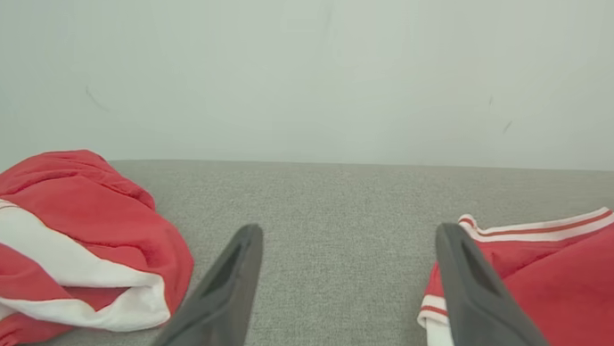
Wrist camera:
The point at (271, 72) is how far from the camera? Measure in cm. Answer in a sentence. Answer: Measured from the camera, the point at (271, 72) is 59.9 centimetres away.
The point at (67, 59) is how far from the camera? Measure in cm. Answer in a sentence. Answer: Measured from the camera, the point at (67, 59) is 60.6 centimetres away.
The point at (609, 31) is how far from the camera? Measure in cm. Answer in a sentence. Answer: Measured from the camera, the point at (609, 31) is 55.7 centimetres away.
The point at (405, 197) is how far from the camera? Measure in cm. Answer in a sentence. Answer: Measured from the camera, the point at (405, 197) is 37.6 centimetres away.
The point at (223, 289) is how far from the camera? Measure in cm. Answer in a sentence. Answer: Measured from the camera, the point at (223, 289) is 8.4 centimetres away.
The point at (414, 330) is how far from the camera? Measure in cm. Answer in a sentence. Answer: Measured from the camera, the point at (414, 330) is 23.0 centimetres away.
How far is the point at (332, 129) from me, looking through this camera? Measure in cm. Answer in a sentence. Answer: As far as I can tell, the point at (332, 129) is 62.2 centimetres from the camera.
